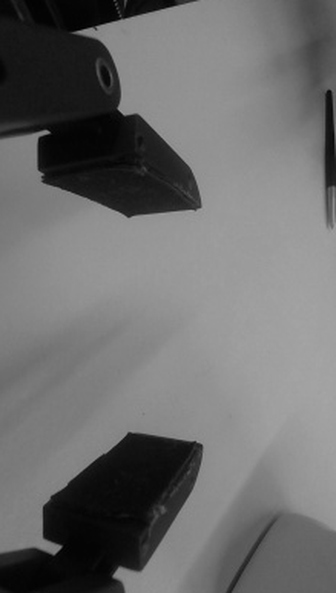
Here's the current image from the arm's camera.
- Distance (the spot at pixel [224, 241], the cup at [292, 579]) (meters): 0.19
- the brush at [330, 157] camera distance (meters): 0.31
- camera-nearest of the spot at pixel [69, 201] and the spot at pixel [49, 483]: spot at pixel [49, 483]
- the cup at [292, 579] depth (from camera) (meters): 0.17
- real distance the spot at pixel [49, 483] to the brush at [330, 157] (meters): 0.34
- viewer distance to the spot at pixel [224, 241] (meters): 0.23
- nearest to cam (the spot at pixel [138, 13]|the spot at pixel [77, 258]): spot at pixel [77, 258]
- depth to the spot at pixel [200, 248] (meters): 0.21
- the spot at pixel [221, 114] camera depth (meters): 0.24
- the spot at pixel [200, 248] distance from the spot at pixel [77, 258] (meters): 0.08
